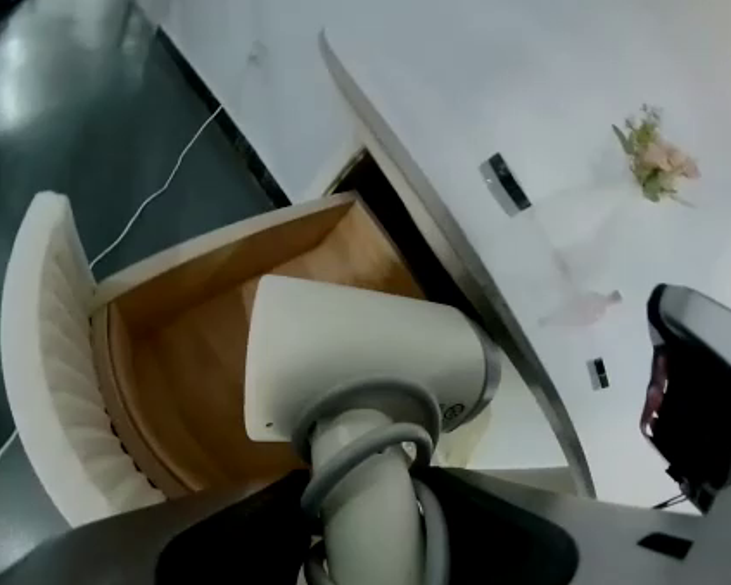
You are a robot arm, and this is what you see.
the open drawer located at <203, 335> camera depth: 227 mm
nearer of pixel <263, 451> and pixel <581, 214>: pixel <263, 451>
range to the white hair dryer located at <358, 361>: 81 mm
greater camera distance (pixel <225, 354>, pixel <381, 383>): pixel <225, 354>
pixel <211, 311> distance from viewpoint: 243 mm
